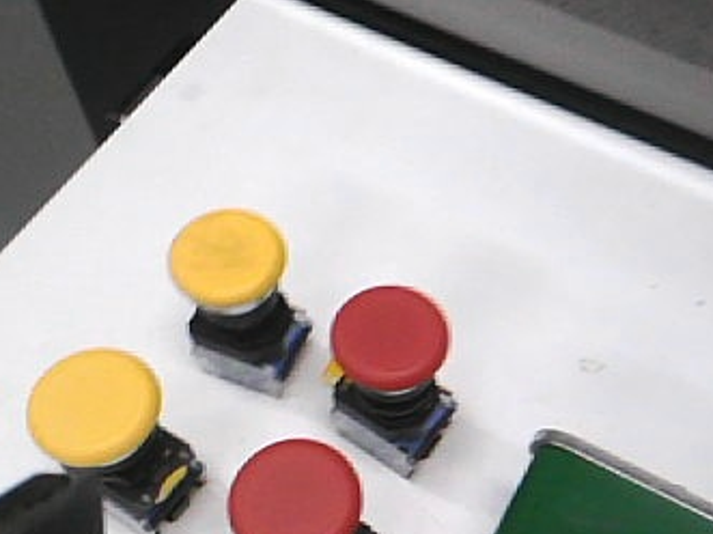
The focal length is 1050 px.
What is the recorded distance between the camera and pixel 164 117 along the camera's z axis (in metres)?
0.484

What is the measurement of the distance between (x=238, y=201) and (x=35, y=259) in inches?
3.25

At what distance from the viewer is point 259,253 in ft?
1.158

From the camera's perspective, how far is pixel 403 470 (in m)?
0.380

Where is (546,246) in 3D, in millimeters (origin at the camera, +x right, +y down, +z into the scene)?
(79, -9, 437)

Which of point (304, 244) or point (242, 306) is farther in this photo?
point (304, 244)

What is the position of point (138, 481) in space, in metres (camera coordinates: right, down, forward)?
(-0.069, 0.069, 0.350)

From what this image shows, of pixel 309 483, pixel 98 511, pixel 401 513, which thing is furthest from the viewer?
pixel 401 513

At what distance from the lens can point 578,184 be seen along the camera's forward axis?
1.493 ft

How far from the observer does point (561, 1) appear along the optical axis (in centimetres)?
43.5

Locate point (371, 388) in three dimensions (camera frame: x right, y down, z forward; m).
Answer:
(0.005, 0.038, 0.330)

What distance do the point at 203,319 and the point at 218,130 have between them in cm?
12.5

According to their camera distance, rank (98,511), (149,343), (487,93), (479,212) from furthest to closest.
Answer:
(487,93)
(479,212)
(149,343)
(98,511)

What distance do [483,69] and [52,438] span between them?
0.269 m

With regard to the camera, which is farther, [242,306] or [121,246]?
[121,246]

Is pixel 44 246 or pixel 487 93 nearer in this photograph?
pixel 44 246

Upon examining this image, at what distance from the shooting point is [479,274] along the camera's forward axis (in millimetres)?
431

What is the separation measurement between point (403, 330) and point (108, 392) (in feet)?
0.298

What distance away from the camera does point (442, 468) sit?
1.260 feet

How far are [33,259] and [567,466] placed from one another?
24.2 centimetres

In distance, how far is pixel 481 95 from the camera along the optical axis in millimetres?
486

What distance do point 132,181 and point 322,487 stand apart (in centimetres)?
20.4

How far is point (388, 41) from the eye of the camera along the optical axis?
19.95 inches
